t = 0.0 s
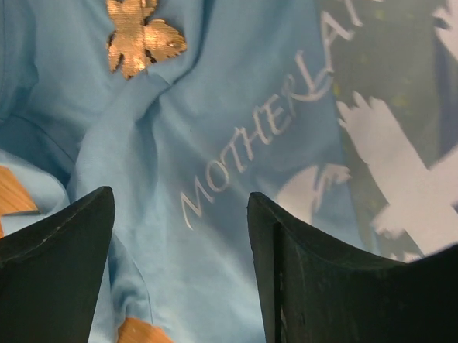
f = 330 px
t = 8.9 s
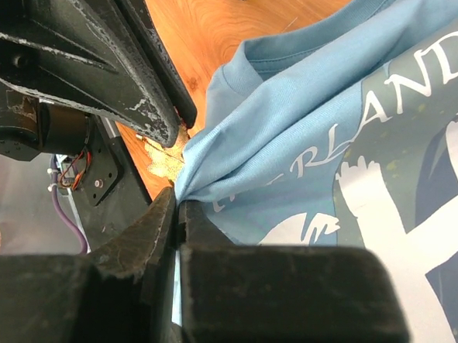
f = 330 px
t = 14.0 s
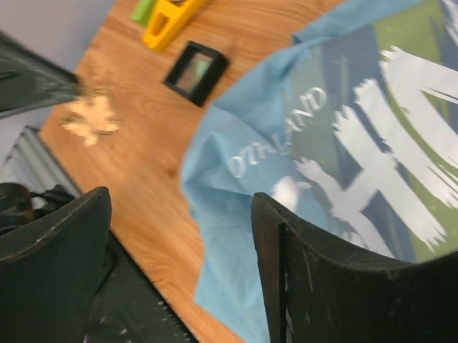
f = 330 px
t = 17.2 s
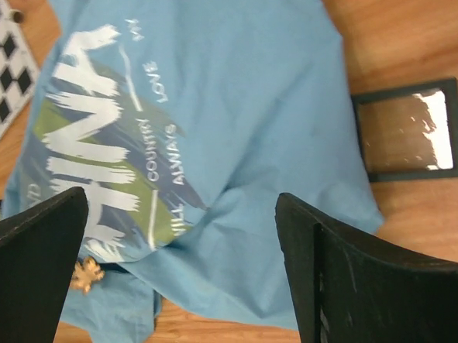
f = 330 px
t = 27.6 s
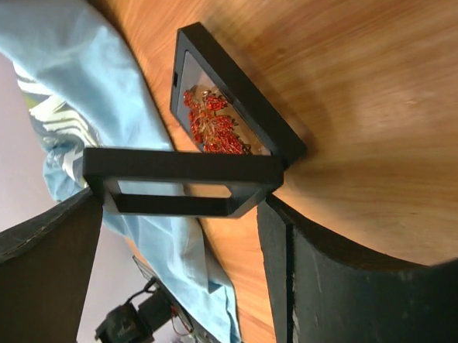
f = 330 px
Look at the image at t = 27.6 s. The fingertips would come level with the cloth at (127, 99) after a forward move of 10.9 cm.
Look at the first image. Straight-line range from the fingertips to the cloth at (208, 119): 4.1 cm.
